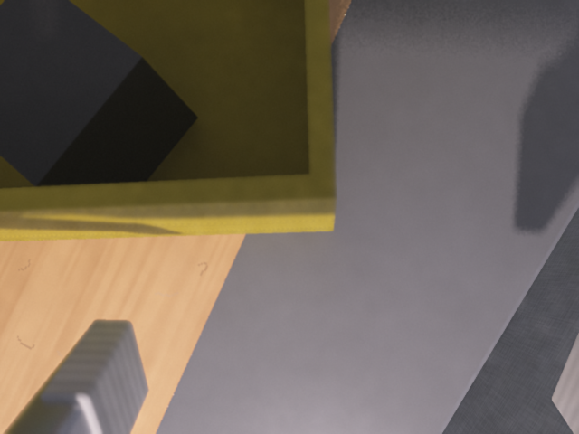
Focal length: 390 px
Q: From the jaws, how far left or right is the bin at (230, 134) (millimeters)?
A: 37 millimetres to the left
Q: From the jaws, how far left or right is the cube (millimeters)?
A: 69 millimetres to the left
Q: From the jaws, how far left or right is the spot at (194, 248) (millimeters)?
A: 50 millimetres to the left
